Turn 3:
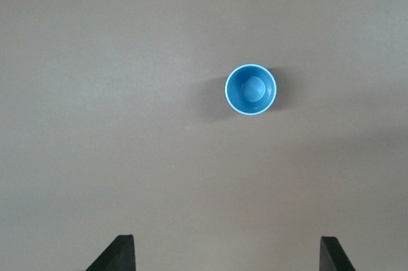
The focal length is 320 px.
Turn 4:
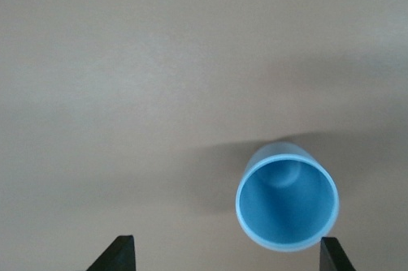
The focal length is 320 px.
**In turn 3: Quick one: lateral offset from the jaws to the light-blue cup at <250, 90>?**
Right 0.016m

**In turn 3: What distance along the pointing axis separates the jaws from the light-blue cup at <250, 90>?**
0.422m

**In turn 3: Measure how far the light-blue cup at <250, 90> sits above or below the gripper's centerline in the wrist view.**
Up 0.108m

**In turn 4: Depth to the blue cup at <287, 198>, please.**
0.313m

